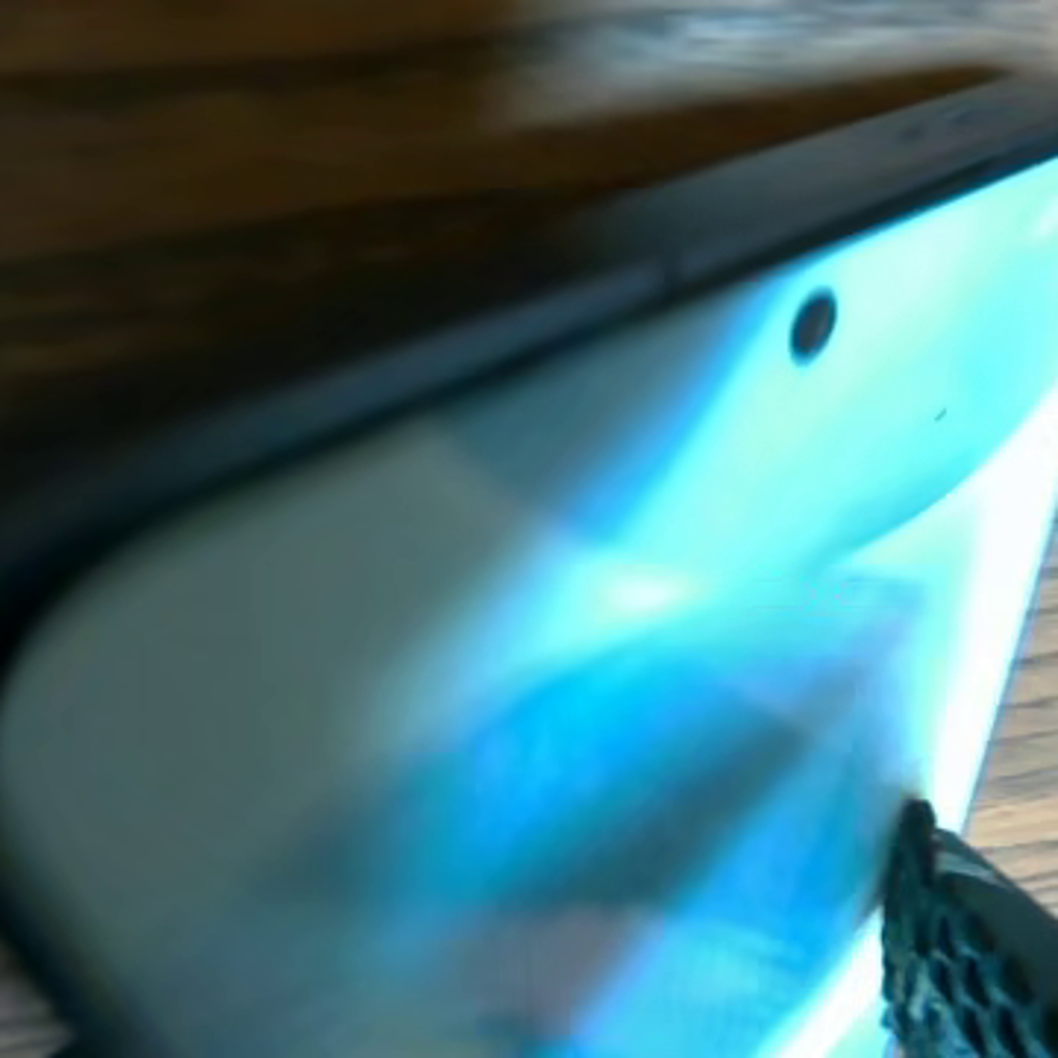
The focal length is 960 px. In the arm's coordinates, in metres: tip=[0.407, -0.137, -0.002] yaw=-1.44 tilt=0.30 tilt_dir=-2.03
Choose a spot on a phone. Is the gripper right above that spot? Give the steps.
Phone: pixel (445, 671)
Where the gripper would land: (656, 868)
Gap right in the picture ≈ -0.017 m
Gap up in the picture ≈ 0.033 m
Picture right, in the arm's axes = (cos(yaw), sin(yaw)) = (cos(-1.44), sin(-1.44)) = (0.130, -0.991)
Picture up, in the arm's axes = (-sin(yaw), cos(yaw)) = (0.991, 0.130)
Move = gap right * picture right + gap up * picture up = -0.017 * (0.130, -0.991) + 0.033 * (0.991, 0.130) = (0.030, 0.021) m
New position = tip + move = (0.407, -0.137) + (0.030, 0.021) = (0.437, -0.116) m
Distance to move = sqrt(0.030^2 + 0.021^2) = 0.037 m
Lined up (within 0.02 m)? 0.037 >= 0.02, so no
